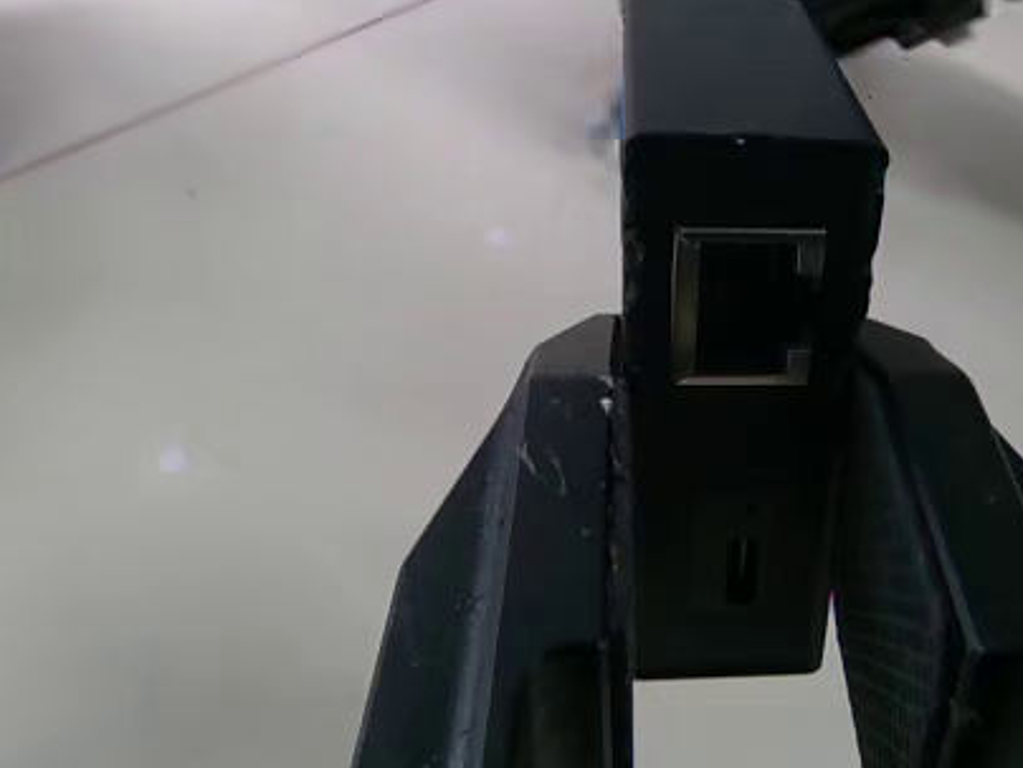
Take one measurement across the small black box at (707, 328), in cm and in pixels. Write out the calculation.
True size ≈ 1.9 cm
Endpoints: (624, 328), (857, 328)
Size in pixels = 857 - 624 = 233 px
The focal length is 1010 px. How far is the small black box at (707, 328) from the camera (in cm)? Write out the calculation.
Distance from the camera = focal length * true size / size in pixels = 1010 * 1.9 / 233 = 8.2 cm
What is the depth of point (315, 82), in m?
0.30
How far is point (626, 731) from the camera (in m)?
0.06
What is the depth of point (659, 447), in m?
0.08
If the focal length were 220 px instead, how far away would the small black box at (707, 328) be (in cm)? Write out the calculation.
Distance from the camera = focal length * true size / size in pixels = 220 * 1.9 / 233 = 1.8 cm
